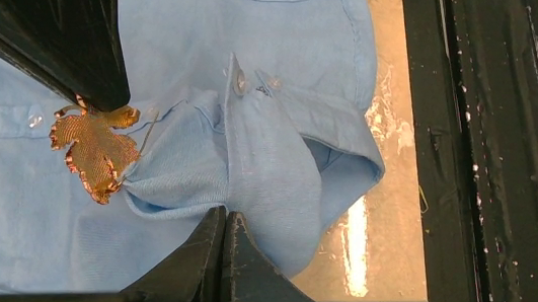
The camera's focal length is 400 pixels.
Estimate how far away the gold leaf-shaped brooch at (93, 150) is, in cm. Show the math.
Physical size: about 3.2 cm
Endpoints: (51, 143), (137, 159)
Size in the image = sqrt((137 - 51)^2 + (159 - 143)^2) = 87 px
Distance from the camera = focal length * physical size / size in the image = 400 * 3.2 / 87 = 14.7 cm
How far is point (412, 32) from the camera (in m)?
0.341
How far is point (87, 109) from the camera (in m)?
0.140
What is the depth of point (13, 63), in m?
0.127
